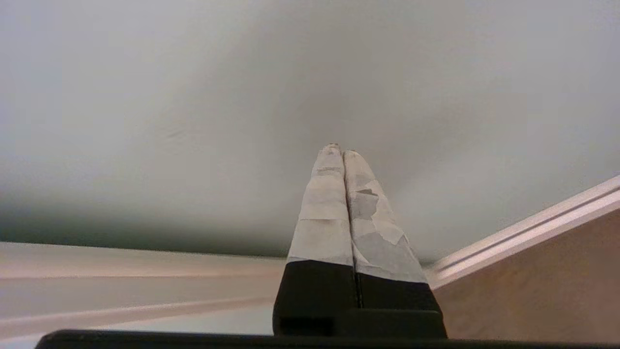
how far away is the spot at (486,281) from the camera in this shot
82.3 centimeters
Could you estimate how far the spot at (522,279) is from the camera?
78.6 centimeters
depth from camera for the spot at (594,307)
71.1 centimeters
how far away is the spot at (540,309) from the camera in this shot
75.3 centimeters
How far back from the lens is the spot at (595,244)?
74.3 centimeters
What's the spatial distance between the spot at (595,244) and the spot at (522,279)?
18.1 centimeters
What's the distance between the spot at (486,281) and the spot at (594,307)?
21.9 centimeters
